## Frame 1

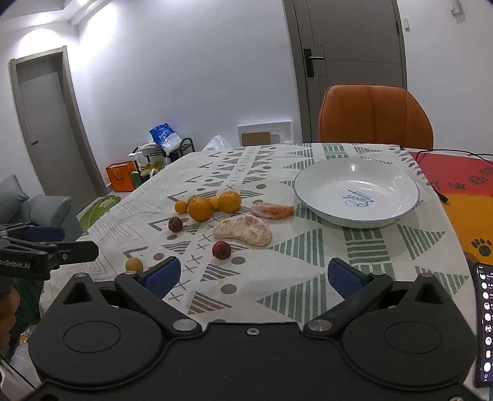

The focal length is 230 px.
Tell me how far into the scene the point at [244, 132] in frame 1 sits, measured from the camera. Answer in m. about 1.85 m
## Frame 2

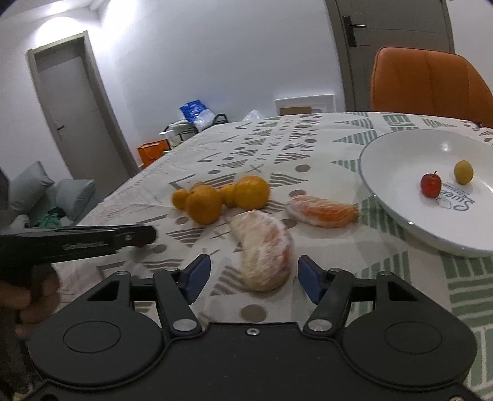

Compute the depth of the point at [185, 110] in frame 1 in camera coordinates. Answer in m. about 1.91 m
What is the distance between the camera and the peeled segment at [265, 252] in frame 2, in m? about 0.16 m
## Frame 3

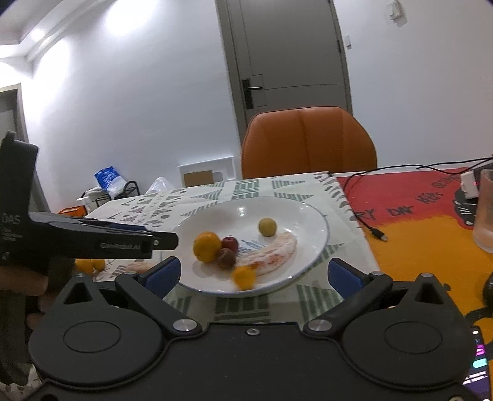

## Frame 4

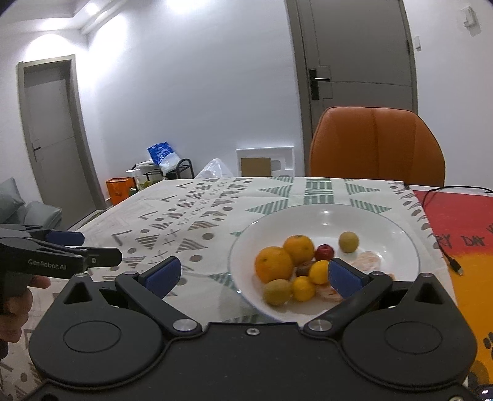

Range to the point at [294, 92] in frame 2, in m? about 1.56 m
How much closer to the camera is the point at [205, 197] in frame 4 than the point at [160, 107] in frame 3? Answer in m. 1.14 m
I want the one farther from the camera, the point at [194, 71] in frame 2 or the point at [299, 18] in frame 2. the point at [194, 71] in frame 2
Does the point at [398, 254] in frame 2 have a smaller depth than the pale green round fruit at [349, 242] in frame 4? yes
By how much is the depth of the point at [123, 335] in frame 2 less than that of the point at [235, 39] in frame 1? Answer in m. 1.43 m
